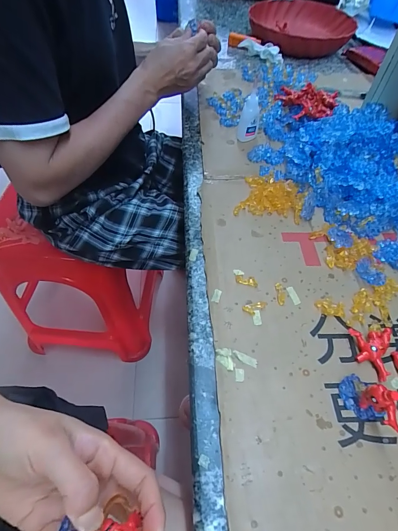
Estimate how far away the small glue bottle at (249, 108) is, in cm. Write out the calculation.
Edge pixels: (255, 79), (243, 142)
Physical size: about 9.4 cm
Size in pixels = sqrt((255 - 243)^2 + (142 - 79)^2) = 64 px
Focal length: about 310 px
Distance from the camera = focal length * physical size / size in pixels = 310 * 9.4 / 64 = 45.5 cm
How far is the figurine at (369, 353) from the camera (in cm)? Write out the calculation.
Edge pixels: (384, 328), (384, 382)
Physical size: about 5.0 cm
Size in pixels = 382 - 328 = 54 px
Distance from the camera = focal length * physical size / size in pixels = 310 * 5.0 / 54 = 28.7 cm
